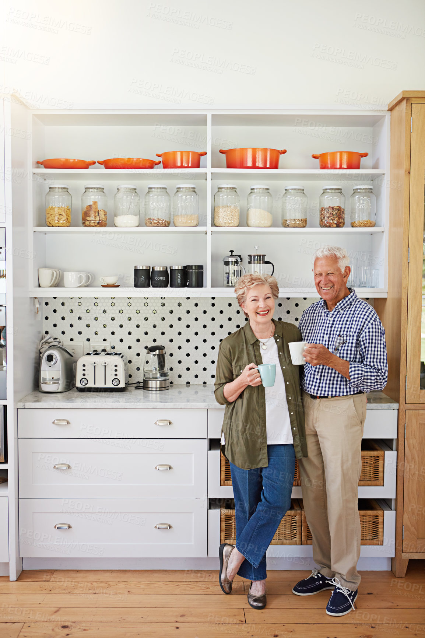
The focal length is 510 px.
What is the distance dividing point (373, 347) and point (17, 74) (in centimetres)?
253

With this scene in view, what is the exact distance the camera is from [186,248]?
9.89 feet

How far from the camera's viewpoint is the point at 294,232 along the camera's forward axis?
2.74 metres

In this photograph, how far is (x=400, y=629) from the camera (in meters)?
2.19

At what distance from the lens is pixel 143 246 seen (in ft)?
9.87

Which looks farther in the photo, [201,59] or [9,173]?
[201,59]

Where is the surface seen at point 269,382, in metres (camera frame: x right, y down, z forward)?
(0.23, 0.26, 2.06)

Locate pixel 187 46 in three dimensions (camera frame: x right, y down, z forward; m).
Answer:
(-0.14, -1.58, 2.98)

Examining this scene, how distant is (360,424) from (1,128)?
2210 mm

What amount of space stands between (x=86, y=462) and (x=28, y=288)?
974mm

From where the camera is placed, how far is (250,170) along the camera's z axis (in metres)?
2.70

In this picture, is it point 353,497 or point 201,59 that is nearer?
point 353,497

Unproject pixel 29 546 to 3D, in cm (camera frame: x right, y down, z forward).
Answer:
(-92, 115, 258)

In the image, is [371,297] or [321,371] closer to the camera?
[321,371]

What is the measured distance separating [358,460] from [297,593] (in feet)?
2.37

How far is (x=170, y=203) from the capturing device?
2.88 meters

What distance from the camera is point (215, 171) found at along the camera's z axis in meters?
2.71

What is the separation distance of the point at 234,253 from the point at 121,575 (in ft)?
6.01

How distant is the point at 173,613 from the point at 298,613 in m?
0.56

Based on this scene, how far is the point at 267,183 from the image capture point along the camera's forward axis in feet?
9.86

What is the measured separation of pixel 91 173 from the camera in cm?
278
